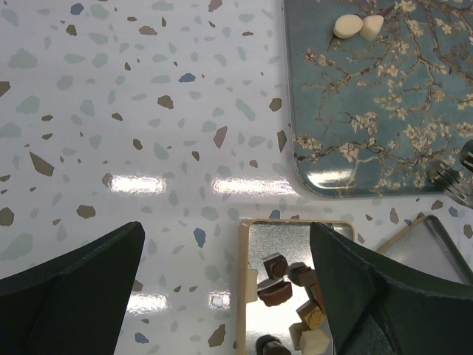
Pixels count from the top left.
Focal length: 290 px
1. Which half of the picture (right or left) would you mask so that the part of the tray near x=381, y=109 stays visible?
Left
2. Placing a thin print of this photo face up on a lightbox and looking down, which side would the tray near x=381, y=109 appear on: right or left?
Right
